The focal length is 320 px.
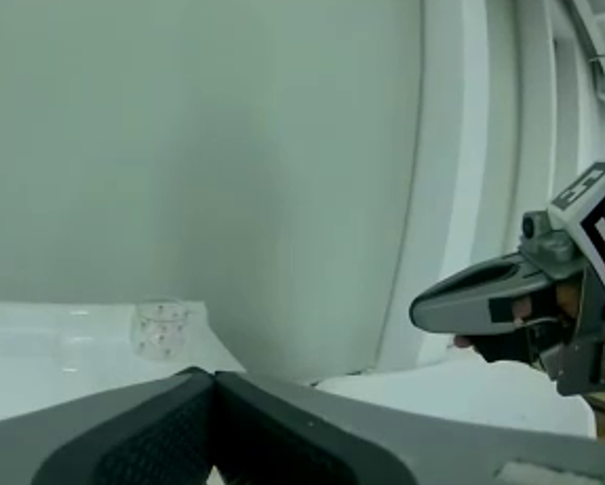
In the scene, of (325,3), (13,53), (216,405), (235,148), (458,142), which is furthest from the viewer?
(458,142)

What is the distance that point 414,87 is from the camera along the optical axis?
113.2 centimetres

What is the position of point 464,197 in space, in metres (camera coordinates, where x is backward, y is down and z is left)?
(-1.135, -0.152, -0.586)

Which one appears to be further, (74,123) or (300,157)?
(300,157)

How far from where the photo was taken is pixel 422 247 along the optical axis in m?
1.187

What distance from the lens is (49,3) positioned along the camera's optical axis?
418mm

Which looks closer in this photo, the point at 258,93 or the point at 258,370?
the point at 258,93

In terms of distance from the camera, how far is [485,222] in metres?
1.664

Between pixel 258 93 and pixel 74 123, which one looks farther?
pixel 258 93

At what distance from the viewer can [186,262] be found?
736 millimetres

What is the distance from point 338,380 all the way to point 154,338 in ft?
1.982

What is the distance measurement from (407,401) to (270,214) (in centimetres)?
78.7

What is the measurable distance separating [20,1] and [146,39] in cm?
29.8

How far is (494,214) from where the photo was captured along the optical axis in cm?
171.4

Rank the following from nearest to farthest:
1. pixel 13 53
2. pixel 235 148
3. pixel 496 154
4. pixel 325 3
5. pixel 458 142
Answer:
pixel 13 53
pixel 235 148
pixel 325 3
pixel 458 142
pixel 496 154

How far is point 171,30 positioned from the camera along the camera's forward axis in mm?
594

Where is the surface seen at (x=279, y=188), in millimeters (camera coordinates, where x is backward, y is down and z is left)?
(-855, -145, 60)

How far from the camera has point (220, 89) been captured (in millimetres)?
696

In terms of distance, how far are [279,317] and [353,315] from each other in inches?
12.58

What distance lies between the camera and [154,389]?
0.091 meters

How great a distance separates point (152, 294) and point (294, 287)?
1.366ft

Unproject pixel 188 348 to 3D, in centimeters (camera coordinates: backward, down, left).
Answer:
(-52.9, 19.3, 19.3)

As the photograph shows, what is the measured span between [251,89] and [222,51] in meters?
0.121
